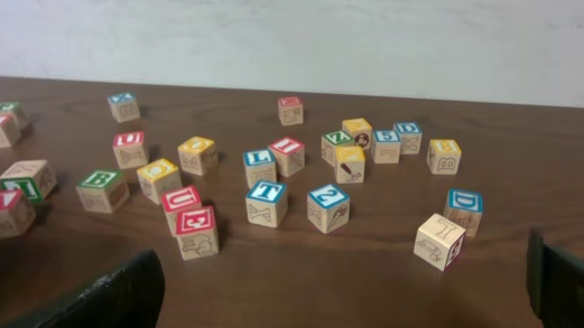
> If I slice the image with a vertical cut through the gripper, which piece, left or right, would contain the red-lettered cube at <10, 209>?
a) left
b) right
a
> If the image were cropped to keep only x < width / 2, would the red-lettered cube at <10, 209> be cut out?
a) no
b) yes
a
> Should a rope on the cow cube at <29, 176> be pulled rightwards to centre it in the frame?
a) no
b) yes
b
